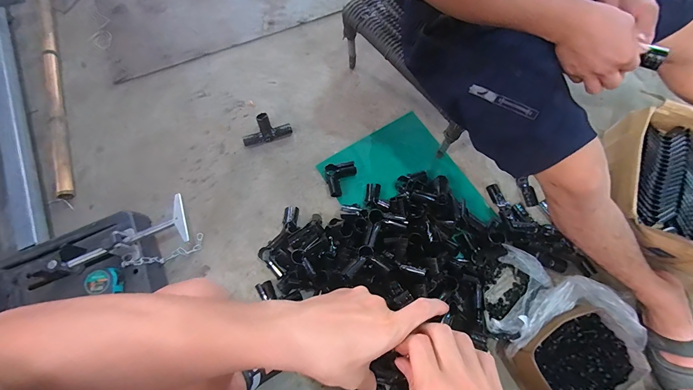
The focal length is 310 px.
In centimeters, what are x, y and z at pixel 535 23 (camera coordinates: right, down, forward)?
(27.2, -24.7, 45.2)

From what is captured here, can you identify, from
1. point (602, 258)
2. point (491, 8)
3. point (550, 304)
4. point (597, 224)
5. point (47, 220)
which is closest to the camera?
point (491, 8)

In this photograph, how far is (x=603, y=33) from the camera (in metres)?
0.429

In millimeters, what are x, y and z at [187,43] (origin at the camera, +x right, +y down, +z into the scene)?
(-469, -447, 928)

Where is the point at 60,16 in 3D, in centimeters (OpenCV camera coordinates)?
(-87.6, -54.7, 96.1)

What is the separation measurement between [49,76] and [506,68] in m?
1.144

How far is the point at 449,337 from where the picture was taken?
28.2cm

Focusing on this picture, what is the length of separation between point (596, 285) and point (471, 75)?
510 millimetres

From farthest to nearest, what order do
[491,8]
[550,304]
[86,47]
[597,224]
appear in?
1. [86,47]
2. [550,304]
3. [597,224]
4. [491,8]

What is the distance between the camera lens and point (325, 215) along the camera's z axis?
791 mm

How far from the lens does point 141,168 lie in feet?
2.648

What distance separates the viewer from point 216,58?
0.924m

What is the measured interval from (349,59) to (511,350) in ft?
2.725

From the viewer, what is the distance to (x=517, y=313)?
2.218 ft

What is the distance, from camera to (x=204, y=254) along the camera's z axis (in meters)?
0.746

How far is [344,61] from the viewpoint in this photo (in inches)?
36.89

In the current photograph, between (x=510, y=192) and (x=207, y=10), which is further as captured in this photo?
(x=207, y=10)

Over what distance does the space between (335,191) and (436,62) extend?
14.44 inches

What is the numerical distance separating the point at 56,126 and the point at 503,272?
46.17 inches

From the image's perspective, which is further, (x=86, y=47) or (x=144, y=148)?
(x=86, y=47)

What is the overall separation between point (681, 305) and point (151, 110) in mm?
1303

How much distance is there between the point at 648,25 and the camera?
51.0 centimetres
